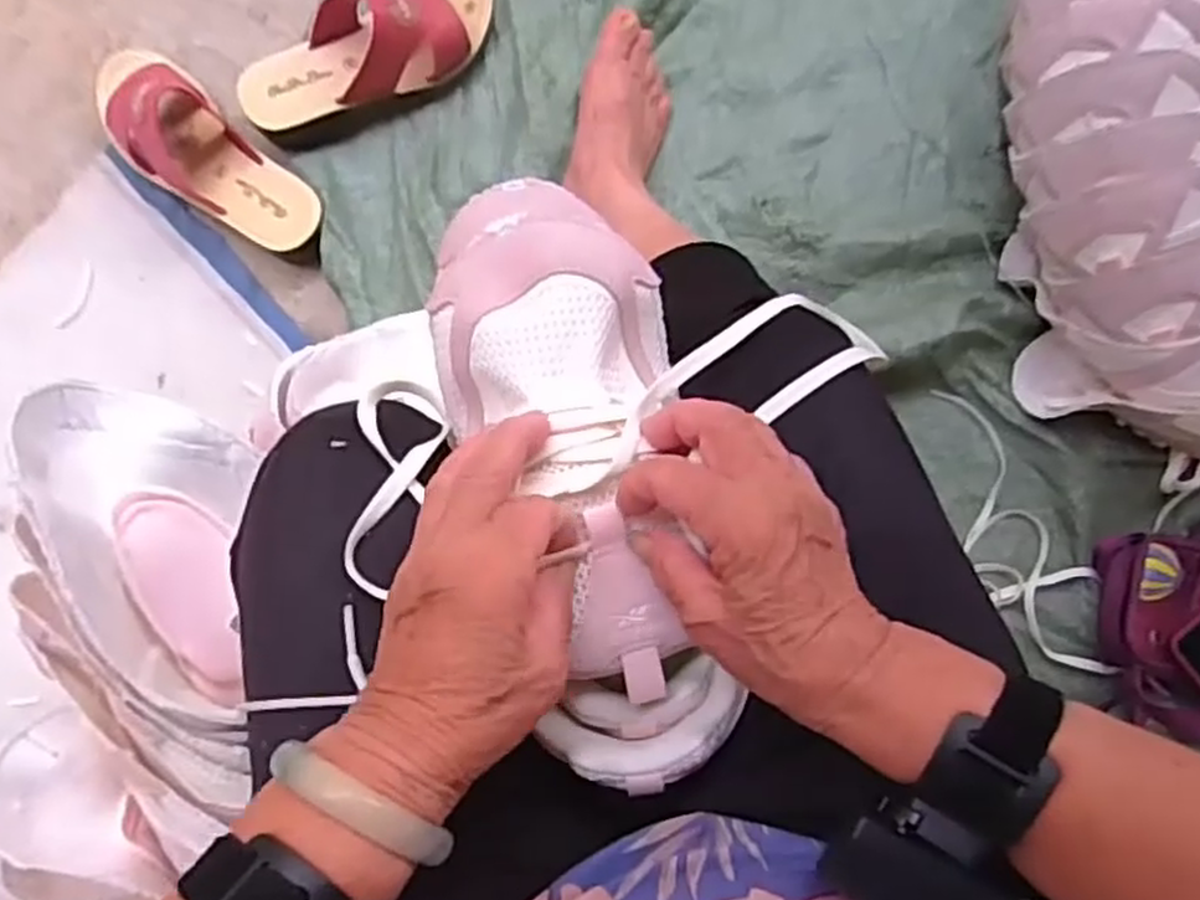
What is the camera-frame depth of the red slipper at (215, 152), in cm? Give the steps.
Opposite edges: (102, 63), (311, 252)
Real size parallel to the image plane ≈ 22.9 cm
Size in pixels = √((311 - 102)² + (252 - 63)²) = 282 px
Focal length ≈ 890 px
Depth = focal length × real size / size in pixels = 890 × 22.9 / 282 = 72.3 cm
